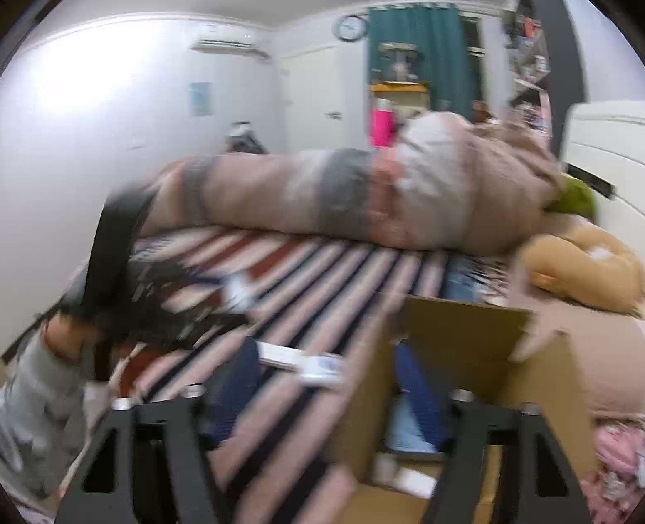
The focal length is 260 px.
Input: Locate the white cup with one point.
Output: I can't answer that: there isn't a white cup in the photo.
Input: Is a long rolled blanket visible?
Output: yes
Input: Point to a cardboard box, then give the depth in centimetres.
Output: (462, 334), 21.2 cm
